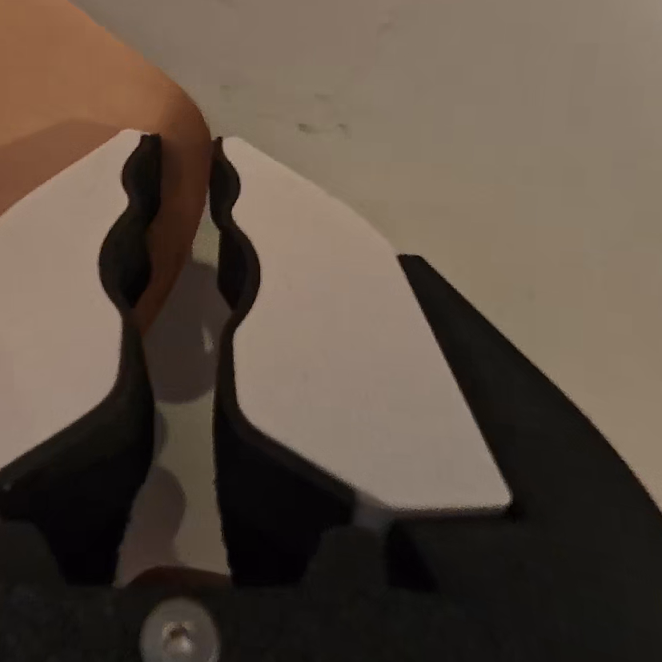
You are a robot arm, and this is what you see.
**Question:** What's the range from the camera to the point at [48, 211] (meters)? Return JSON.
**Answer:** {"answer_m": 0.092}

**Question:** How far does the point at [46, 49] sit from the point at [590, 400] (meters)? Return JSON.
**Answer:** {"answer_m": 0.179}

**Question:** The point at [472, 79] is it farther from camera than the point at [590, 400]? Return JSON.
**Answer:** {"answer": false}

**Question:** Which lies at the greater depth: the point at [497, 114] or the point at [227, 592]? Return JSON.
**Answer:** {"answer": "point at [497, 114]"}

